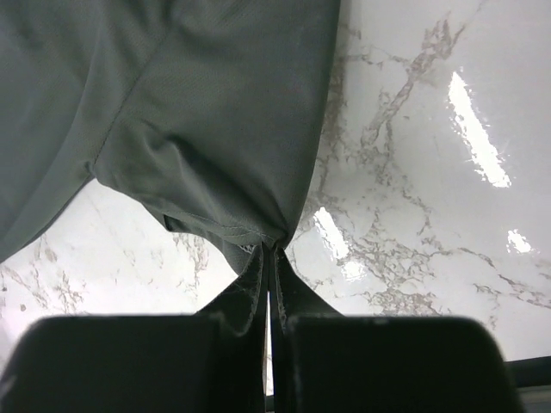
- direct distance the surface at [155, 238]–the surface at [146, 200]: 0.033 m
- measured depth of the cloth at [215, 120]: 0.180 m
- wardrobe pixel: wardrobe not visible
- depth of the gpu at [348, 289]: not in this picture
